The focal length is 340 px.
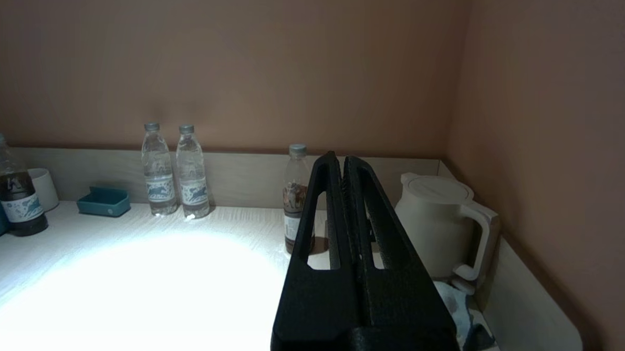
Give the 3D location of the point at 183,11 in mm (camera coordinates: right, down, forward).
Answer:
(-280, -354, 738)

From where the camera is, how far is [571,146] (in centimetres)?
39.7

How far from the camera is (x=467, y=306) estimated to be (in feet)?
1.758

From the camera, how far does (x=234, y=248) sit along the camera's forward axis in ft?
2.429

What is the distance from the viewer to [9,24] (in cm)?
77.4

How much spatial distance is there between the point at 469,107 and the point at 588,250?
39.4 cm

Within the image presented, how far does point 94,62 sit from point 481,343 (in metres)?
0.973

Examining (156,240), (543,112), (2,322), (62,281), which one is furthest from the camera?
(156,240)

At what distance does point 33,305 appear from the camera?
580mm

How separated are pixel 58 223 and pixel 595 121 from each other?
1044 millimetres

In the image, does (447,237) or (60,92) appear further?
(60,92)

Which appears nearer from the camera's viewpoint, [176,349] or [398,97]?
[176,349]

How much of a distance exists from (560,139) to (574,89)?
61 millimetres

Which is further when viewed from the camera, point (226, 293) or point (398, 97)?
point (398, 97)

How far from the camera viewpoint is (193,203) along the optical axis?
0.840m

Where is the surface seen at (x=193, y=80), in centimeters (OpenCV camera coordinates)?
(-27.9, -22.2, 79.8)

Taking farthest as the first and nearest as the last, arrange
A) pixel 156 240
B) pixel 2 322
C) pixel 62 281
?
pixel 156 240
pixel 62 281
pixel 2 322

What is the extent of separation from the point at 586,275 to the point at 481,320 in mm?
232

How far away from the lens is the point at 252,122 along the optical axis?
0.831 metres

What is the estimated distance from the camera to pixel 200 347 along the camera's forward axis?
0.509 m

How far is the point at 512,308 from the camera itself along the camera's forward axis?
0.477 m

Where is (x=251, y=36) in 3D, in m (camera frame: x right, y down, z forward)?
(-0.134, -0.305, 0.749)

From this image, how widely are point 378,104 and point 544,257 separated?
1.544 feet
